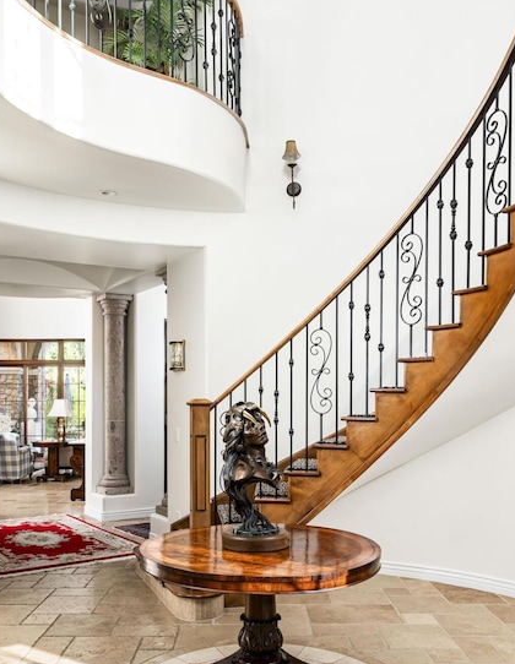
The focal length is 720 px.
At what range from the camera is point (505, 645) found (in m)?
4.16

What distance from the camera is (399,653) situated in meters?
4.04

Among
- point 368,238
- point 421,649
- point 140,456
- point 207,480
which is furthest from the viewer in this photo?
point 140,456

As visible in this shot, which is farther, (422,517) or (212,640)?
(422,517)

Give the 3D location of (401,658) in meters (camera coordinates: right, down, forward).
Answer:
(0.78, 1.76, 3.97)

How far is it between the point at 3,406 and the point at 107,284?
5884 mm

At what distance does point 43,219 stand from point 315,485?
2.85m

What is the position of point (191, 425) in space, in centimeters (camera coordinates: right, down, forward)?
(-46, 66, 508)

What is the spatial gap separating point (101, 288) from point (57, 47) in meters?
4.42

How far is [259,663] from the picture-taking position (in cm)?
341

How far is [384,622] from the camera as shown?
4.53 metres

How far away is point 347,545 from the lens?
348 cm

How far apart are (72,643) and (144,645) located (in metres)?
0.42

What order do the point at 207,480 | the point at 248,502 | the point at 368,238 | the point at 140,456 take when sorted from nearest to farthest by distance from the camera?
the point at 248,502
the point at 207,480
the point at 368,238
the point at 140,456

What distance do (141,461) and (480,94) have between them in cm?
527

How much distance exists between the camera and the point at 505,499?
5075mm

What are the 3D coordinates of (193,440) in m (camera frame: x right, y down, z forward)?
(-0.45, 0.76, 5.06)

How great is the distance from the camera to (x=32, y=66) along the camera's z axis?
3966mm

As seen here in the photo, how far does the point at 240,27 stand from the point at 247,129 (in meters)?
0.85

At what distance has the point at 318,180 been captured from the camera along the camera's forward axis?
20.8ft

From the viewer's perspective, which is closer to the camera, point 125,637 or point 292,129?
point 125,637

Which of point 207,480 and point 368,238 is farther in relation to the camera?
point 368,238

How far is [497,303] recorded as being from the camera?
4.00 meters
